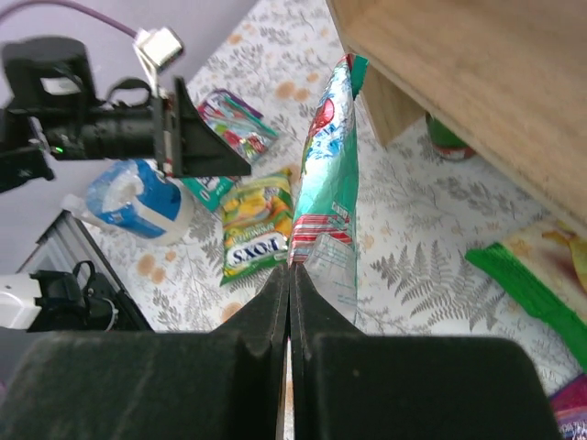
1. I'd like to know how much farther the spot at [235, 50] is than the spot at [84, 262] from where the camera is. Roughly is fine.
Approximately 10 cm.
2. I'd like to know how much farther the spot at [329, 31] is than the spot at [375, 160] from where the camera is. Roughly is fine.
Approximately 14 cm.
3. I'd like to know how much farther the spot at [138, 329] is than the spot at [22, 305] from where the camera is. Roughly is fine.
Approximately 12 cm.
